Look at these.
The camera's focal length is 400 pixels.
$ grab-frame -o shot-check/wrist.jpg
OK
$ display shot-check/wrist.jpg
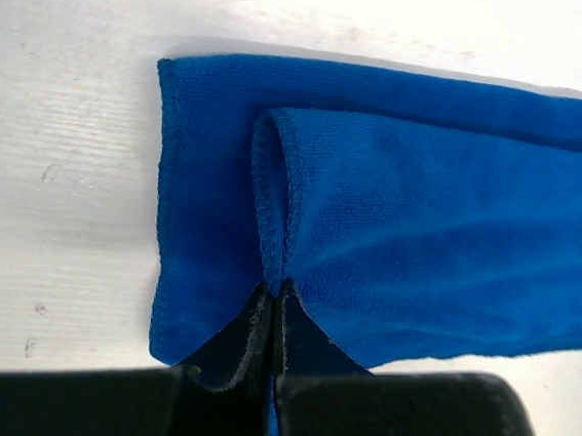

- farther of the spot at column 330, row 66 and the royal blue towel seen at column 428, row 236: the royal blue towel seen at column 428, row 236
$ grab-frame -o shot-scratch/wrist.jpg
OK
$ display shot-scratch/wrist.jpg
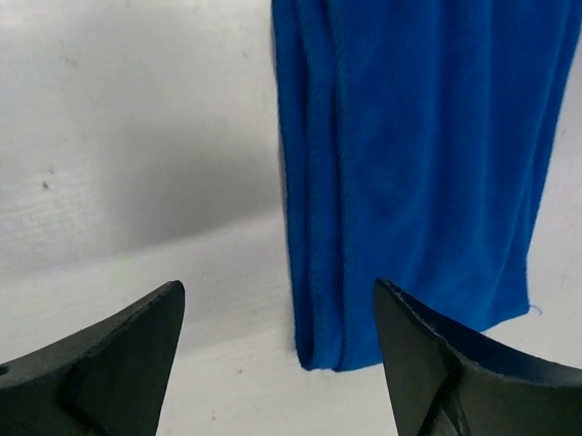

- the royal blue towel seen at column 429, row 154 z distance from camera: 7.6 in
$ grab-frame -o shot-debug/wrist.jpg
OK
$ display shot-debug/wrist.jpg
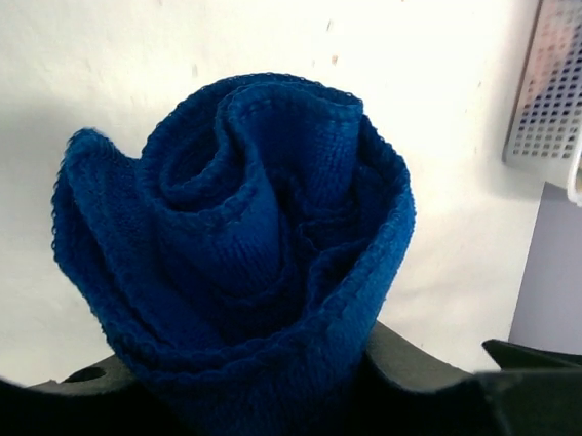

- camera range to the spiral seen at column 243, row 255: 3.0 in
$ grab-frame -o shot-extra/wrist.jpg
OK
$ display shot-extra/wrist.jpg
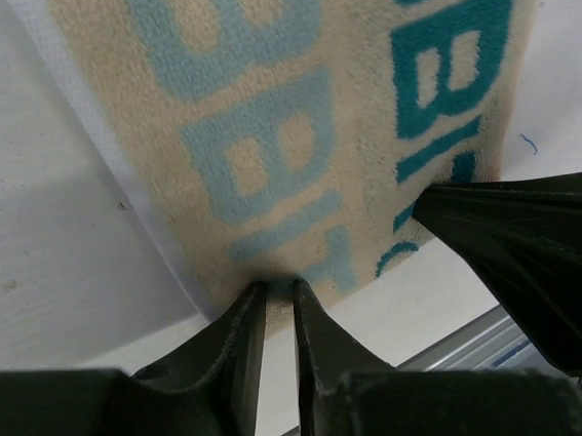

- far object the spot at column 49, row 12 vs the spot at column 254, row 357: the spot at column 254, row 357
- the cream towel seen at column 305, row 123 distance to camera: 4.7 in
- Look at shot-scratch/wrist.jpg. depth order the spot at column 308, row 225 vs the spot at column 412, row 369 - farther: the spot at column 308, row 225
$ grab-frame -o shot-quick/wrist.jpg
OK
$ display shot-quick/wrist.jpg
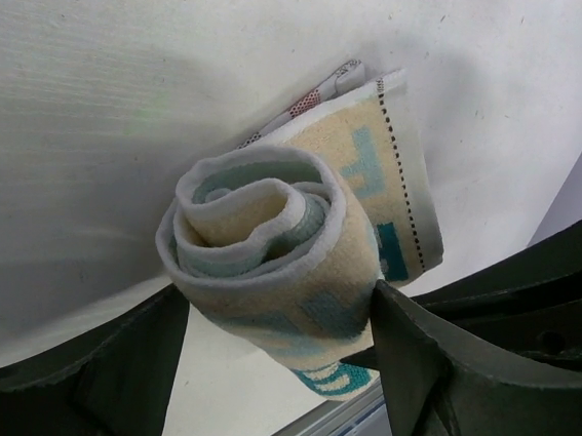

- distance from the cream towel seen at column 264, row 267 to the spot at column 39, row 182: 2.6 in
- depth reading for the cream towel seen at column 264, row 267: 4.4 in
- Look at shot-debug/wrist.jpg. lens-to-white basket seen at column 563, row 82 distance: 19.1 in
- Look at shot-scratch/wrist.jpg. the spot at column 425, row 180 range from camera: 7.8 in
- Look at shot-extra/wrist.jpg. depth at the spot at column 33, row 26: 3.2 in
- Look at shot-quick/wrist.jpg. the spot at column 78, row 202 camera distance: 4.8 in
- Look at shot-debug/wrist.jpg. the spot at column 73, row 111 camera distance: 9.1 in
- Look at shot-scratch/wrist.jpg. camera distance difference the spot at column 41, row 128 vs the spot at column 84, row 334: 2.2 in
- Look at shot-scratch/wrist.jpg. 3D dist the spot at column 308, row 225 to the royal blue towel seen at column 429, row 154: 2.7 in
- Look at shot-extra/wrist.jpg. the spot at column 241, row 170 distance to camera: 4.6 in
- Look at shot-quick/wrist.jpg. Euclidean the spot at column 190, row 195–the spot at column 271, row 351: 2.4 in
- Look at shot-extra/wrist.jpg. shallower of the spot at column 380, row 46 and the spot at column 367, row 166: the spot at column 380, row 46
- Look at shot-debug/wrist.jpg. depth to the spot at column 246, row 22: 11.1 in
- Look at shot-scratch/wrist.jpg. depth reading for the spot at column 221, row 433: 9.6 in
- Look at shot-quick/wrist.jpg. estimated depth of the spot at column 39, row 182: 4.4 in
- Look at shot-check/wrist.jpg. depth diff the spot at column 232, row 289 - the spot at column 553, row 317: -2.4 in
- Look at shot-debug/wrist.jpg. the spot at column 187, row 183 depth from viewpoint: 3.0 in
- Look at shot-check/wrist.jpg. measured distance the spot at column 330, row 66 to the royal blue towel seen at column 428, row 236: 3.3 in
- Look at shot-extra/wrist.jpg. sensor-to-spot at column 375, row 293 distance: 7.8 in
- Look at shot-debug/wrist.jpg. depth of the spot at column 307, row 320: 2.6 in
